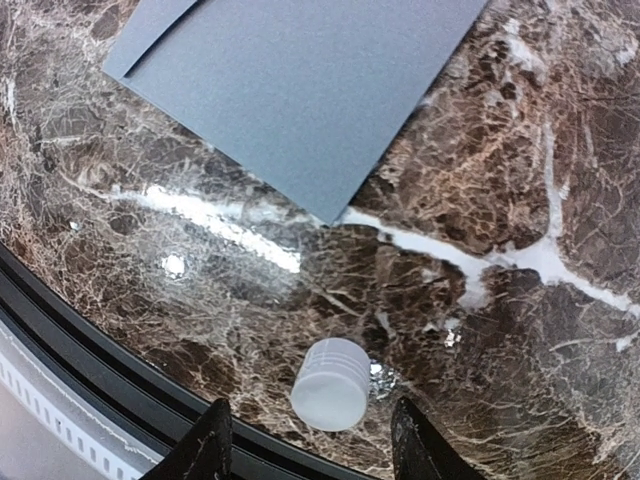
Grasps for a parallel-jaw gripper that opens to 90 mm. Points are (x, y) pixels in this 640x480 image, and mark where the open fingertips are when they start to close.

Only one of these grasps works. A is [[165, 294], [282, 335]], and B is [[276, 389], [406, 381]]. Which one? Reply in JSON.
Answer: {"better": "B", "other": "misses"}

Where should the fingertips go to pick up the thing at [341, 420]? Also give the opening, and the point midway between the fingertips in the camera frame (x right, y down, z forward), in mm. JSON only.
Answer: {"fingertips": [[270, 358], [399, 387]], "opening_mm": 45, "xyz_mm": [8, 45, 109]}

